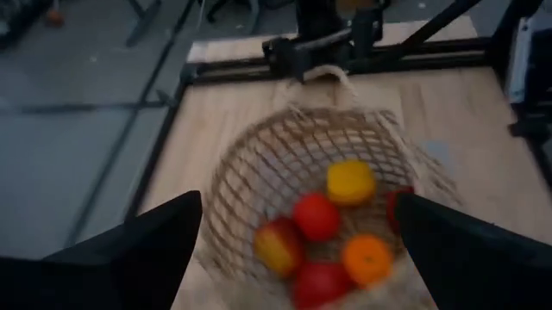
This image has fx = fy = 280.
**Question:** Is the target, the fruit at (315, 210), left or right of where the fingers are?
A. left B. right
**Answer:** B

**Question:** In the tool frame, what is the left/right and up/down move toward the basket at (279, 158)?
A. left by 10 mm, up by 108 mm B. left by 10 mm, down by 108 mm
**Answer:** B

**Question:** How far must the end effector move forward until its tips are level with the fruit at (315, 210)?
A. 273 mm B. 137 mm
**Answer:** A

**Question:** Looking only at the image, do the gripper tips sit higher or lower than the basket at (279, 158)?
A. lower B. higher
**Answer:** A

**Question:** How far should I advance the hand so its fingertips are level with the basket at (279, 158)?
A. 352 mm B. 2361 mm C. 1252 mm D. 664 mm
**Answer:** A

